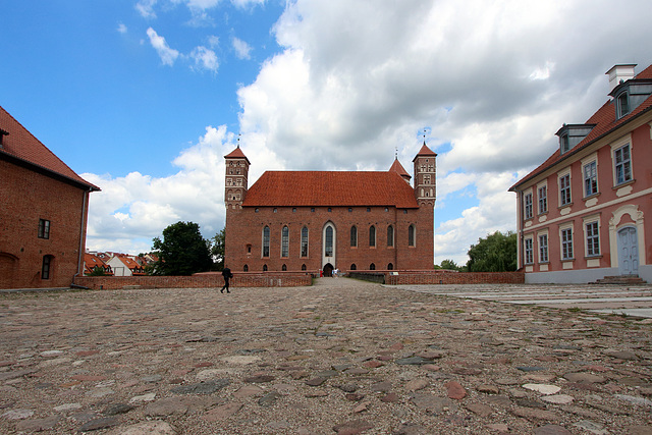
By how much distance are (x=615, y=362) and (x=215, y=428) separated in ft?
9.28

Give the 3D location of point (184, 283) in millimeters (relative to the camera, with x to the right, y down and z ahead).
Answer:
(-8162, 3831, 23469)

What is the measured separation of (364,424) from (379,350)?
1.68 metres

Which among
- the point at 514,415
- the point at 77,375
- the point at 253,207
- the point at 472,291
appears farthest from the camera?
the point at 253,207

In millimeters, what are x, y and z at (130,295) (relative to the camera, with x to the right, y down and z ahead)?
(-7232, 2908, 15039)

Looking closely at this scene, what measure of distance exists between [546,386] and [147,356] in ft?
10.2

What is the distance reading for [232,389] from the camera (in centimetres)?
253

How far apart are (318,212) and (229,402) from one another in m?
47.1

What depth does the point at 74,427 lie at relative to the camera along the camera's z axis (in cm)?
197

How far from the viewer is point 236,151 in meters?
51.1

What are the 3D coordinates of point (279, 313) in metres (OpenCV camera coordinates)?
(-0.81, 1.67, 7.06)

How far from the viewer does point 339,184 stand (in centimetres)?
5253

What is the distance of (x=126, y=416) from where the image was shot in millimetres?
2102

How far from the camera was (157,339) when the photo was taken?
444 centimetres

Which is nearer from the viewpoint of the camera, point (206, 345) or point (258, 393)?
point (258, 393)

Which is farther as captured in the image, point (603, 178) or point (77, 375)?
point (603, 178)

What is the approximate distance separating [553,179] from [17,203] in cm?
2820

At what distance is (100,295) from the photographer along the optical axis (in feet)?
51.1

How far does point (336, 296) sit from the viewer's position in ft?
36.9

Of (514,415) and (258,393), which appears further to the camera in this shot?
(258,393)

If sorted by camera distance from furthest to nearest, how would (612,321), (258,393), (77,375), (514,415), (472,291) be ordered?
1. (472,291)
2. (612,321)
3. (77,375)
4. (258,393)
5. (514,415)

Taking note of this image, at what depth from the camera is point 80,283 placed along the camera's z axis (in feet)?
82.8

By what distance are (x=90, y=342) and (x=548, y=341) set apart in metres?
4.62
